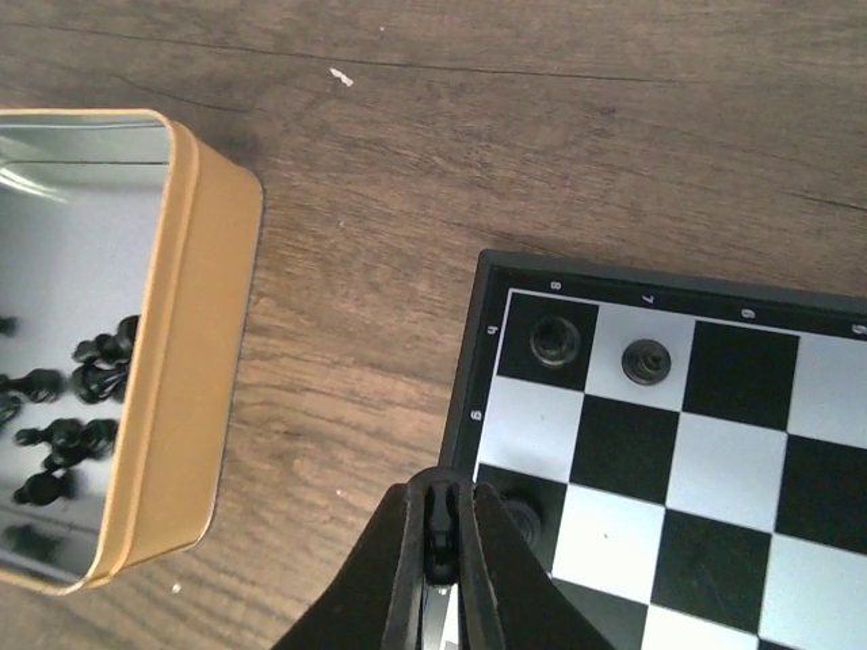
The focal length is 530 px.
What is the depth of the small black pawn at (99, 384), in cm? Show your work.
True size ≈ 1.6 cm
Opposite edges: (99, 369), (99, 402)
Size in the image = 402 - 369 = 33 px
Depth = focal length * true size / size in the image = 530 * 1.6 / 33 = 25.7 cm
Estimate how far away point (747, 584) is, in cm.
16.3
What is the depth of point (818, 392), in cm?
16.5
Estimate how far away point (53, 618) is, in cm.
25.1
